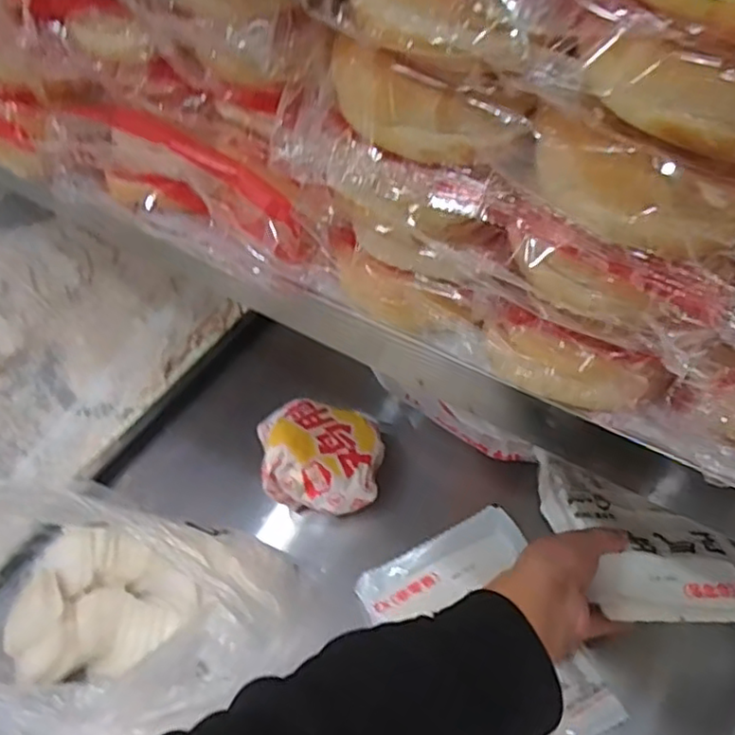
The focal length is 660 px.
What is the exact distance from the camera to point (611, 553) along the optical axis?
0.479 meters

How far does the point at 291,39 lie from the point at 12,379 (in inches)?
24.15

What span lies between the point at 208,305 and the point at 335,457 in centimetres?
26.7

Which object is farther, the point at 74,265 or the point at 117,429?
the point at 74,265

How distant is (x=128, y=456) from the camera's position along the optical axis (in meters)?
0.665

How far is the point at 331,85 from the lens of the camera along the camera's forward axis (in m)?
0.259

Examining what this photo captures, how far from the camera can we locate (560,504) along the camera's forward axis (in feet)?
1.748

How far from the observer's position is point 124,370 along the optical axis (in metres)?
0.680

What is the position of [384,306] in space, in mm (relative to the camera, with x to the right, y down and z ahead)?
(9, -33, 355)

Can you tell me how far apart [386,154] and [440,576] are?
0.383 m

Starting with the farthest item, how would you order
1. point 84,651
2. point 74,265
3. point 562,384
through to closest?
point 74,265, point 84,651, point 562,384

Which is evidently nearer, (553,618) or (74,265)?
(553,618)

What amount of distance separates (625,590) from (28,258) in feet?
2.405

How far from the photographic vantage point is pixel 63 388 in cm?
72.3

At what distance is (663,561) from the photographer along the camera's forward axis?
0.487m

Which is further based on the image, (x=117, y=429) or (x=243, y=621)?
(x=117, y=429)

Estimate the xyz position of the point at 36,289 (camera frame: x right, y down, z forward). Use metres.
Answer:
(-0.380, -0.090, 0.772)

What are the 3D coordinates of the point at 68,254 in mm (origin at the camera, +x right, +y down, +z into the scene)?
(-351, -133, 790)

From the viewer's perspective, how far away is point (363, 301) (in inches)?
14.30

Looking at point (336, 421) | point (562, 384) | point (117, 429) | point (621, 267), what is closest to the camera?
point (621, 267)

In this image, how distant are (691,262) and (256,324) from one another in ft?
1.959

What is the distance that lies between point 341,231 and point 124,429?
0.425 m

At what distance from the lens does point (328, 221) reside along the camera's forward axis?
0.334m
